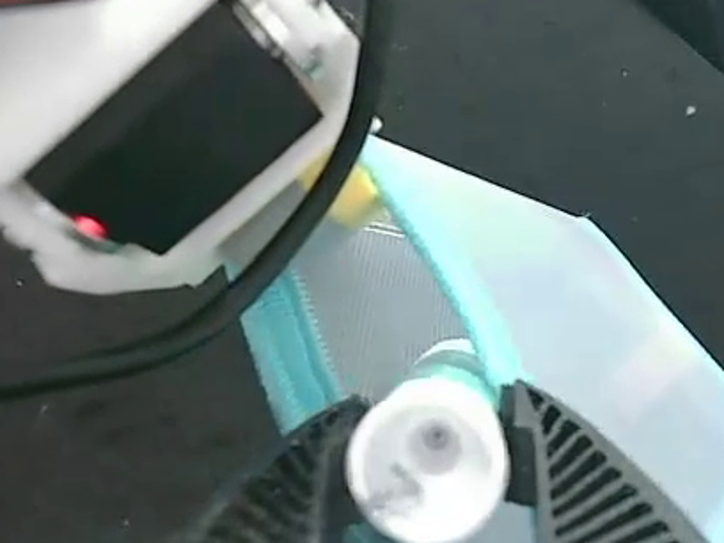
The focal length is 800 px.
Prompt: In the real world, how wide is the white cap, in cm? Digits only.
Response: 2.2

